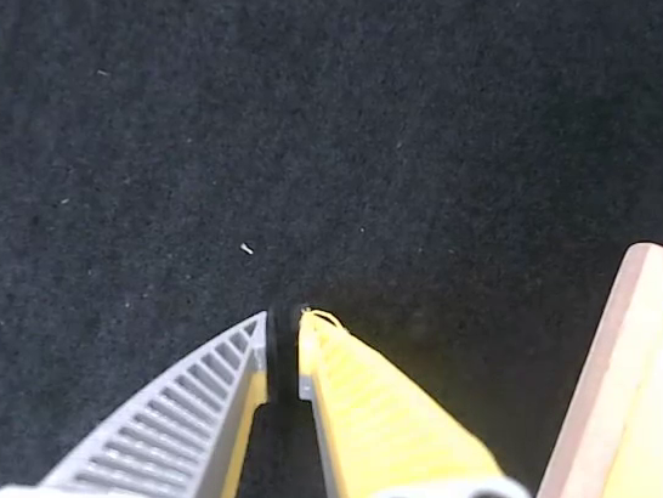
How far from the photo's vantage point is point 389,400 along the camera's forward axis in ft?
0.326

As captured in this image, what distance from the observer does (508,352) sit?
142 millimetres

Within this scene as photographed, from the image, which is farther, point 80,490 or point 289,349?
point 289,349

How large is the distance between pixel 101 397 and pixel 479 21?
0.133 meters

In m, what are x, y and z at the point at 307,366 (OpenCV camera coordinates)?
(-0.005, 0.025, 0.117)

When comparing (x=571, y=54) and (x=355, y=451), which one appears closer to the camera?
(x=355, y=451)

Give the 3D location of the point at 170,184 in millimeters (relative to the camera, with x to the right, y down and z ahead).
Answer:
(-39, -16, 133)

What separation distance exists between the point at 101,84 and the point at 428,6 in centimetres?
8.4

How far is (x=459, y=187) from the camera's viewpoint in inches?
5.58

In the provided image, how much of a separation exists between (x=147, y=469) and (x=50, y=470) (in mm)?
64

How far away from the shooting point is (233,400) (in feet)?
0.329

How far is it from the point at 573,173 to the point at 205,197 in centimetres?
9.3

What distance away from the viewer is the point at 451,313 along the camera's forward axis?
14.0cm

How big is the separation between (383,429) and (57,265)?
87 millimetres

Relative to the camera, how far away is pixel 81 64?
5.18 inches

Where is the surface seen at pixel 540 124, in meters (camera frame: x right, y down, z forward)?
(0.053, -0.032, 0.145)

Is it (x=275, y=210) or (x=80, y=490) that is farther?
(x=275, y=210)

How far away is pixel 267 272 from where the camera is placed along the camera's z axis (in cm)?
13.5

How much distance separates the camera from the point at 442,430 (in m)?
0.091

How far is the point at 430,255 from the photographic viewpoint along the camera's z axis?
0.460 feet

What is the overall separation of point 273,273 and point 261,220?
1.4cm
